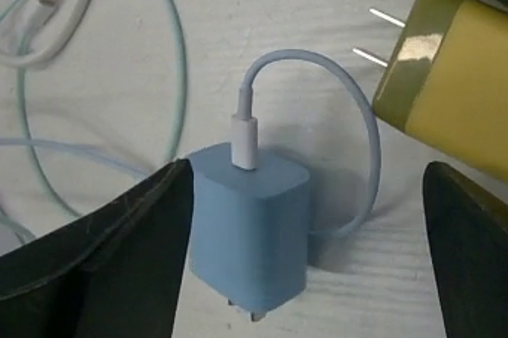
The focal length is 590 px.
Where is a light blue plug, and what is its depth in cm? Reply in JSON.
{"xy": [252, 215], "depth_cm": 17.1}
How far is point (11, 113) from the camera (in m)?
0.305
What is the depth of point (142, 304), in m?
0.104
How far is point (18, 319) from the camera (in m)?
0.060
